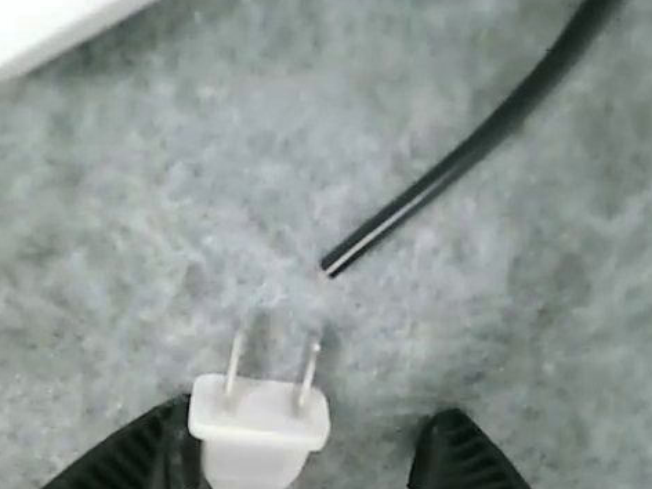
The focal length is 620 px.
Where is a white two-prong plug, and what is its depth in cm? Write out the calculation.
Pixel: (256, 417)
Opposite edges: (201, 453), (328, 435)
Size in pixels = √((328 - 201)² + (453 - 435)²) = 128 px
Actual size ≈ 2.3 cm
Depth = focal length × actual size / size in pixels = 620 × 2.3 / 128 = 11.1 cm
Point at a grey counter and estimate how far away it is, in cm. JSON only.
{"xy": [6, 261], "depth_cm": 10.3}
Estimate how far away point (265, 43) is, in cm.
9.0
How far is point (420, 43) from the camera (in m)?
0.09
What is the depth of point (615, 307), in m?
0.11
